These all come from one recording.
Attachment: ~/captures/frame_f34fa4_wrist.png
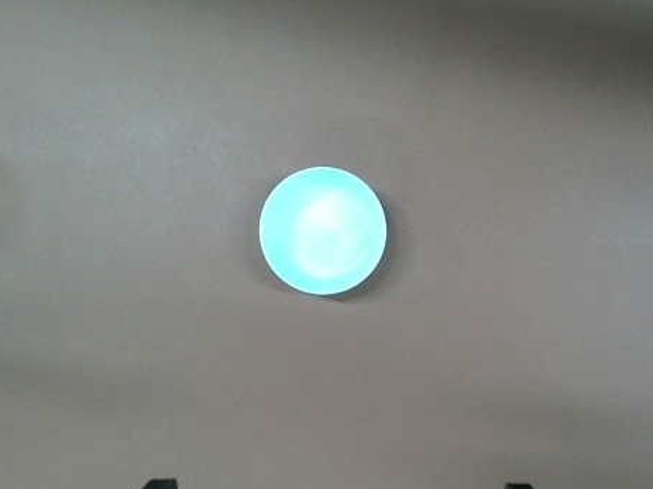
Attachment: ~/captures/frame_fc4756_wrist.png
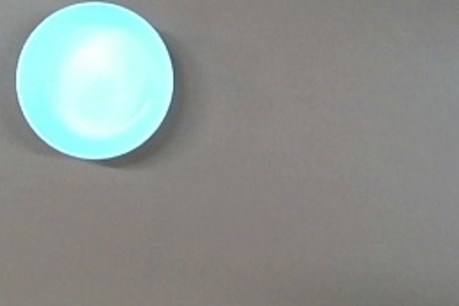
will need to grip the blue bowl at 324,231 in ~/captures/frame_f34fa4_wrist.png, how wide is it 12.4 cm
